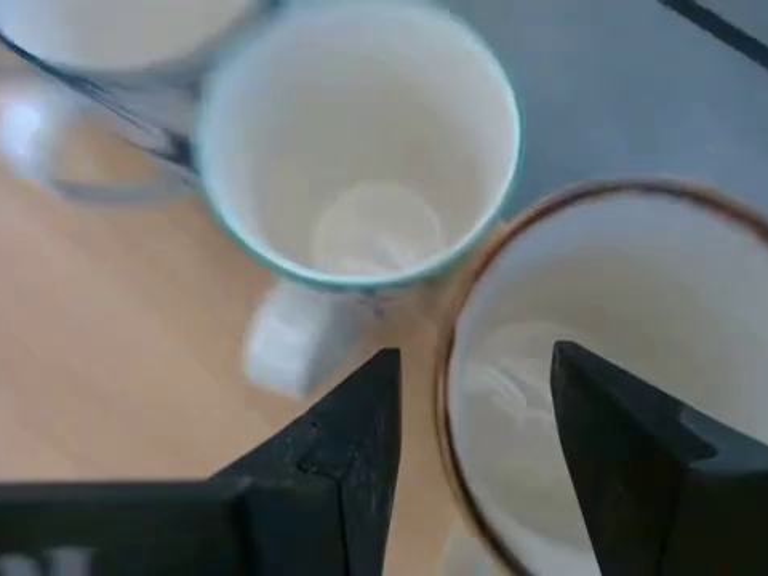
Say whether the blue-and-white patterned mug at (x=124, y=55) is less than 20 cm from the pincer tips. yes
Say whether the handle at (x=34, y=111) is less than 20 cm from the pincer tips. yes
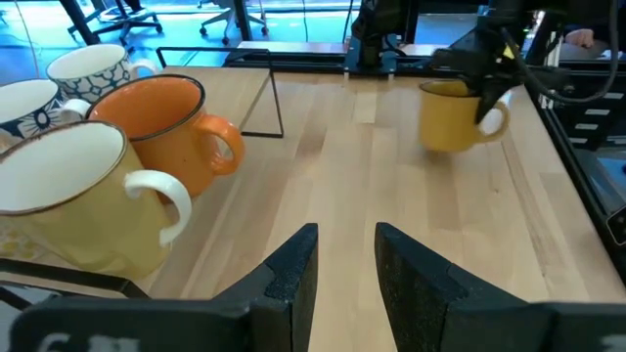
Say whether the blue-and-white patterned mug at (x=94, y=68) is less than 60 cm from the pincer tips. yes
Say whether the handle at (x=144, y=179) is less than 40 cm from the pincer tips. yes
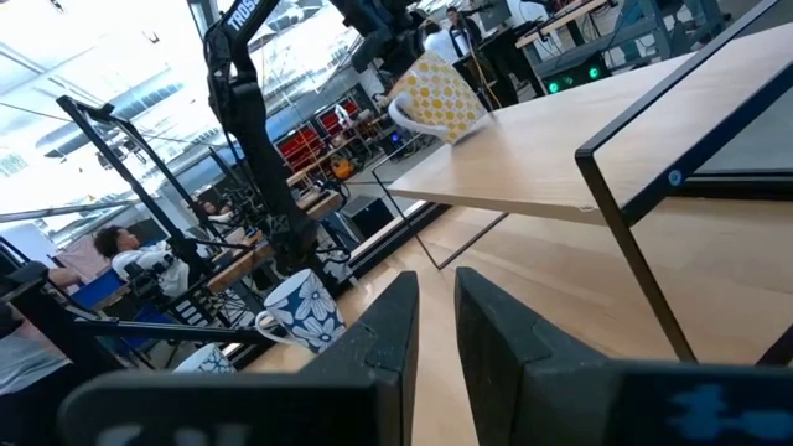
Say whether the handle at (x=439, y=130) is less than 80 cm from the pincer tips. yes
